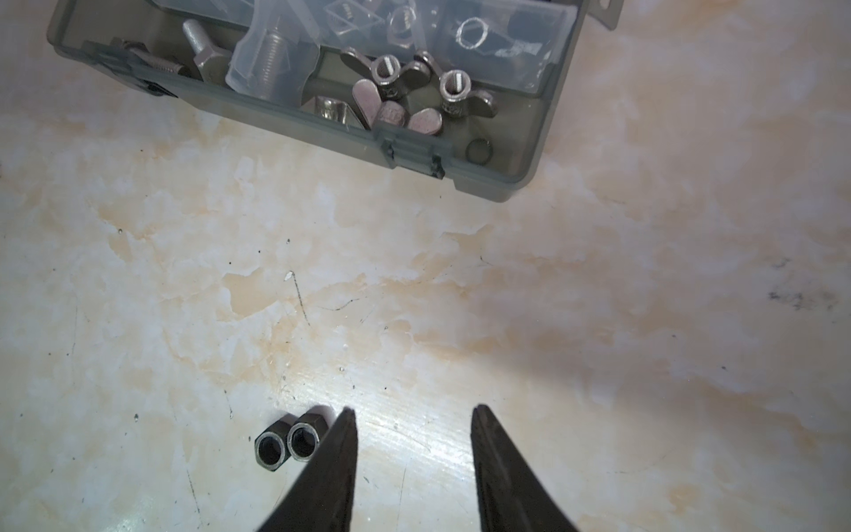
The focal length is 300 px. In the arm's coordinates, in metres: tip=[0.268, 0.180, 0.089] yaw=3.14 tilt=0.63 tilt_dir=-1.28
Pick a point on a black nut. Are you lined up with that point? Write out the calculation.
Black nut: at (270, 444)
Where the gripper would land, going straight down: (440, 367)
Offset right in the picture: about -0.100 m
Offset up in the picture: about -0.043 m
Picture right, in the arm's axes = (cos(yaw), sin(yaw)) = (cos(3.14), sin(3.14)) = (-1.000, 0.002)
Picture up, in the arm's axes = (-sin(yaw), cos(yaw)) = (-0.002, -1.000)
Move = offset right * picture right + offset up * picture up = -0.100 * (-1.000, 0.002) + (-0.043) * (-0.002, -1.000) = (0.100, 0.043) m
Goal = tip + move = (0.268, 0.180) + (0.100, 0.043) = (0.368, 0.223) m
Distance to move = sqrt(0.100^2 + 0.043^2) = 0.109 m
Lined up (within 0.02 m)? 0.109 >= 0.02, so no
